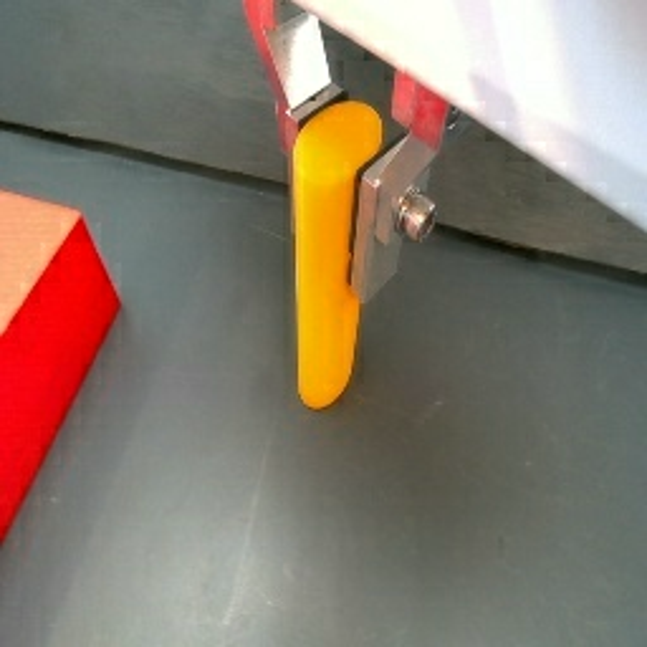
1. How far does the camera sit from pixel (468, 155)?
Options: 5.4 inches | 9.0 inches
9.0 inches
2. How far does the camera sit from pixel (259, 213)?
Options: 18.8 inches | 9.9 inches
9.9 inches
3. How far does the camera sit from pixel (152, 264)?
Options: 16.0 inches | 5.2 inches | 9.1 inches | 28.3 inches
9.1 inches
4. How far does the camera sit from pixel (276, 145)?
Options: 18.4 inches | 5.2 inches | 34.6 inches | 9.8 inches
9.8 inches
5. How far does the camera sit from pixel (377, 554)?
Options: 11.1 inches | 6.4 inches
6.4 inches
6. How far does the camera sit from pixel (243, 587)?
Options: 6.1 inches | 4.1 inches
6.1 inches
